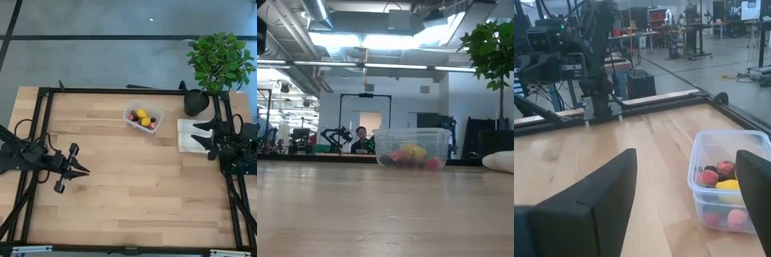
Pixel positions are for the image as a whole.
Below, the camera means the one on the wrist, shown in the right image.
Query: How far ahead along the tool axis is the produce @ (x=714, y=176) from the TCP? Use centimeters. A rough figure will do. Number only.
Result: 24
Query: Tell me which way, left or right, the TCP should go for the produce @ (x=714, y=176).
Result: right
